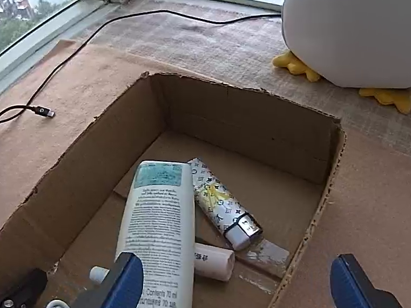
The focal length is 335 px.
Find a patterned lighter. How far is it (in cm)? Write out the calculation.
Location: (226, 207)
Edges: (205, 215), (231, 194)
Size in pixels = sqrt((231 - 205)^2 + (215 - 194)^2) = 33 px
True size: about 2.3 cm
Distance = focal length * true size / size in pixels = 335 * 2.3 / 33 = 23.3 cm
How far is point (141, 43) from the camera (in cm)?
41.7
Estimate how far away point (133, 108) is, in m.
0.256
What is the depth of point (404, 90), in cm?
30.0
